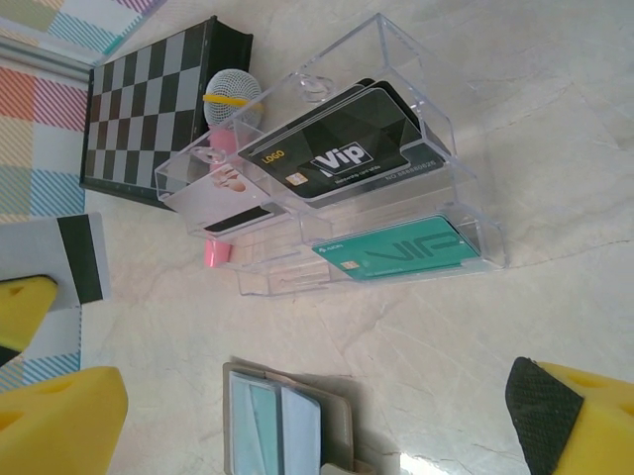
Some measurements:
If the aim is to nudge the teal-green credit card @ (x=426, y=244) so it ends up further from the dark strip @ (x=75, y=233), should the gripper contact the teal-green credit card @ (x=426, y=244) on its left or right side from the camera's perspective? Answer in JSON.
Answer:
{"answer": "left"}
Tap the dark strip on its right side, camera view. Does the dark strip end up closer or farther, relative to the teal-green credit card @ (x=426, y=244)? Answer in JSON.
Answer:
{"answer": "farther"}
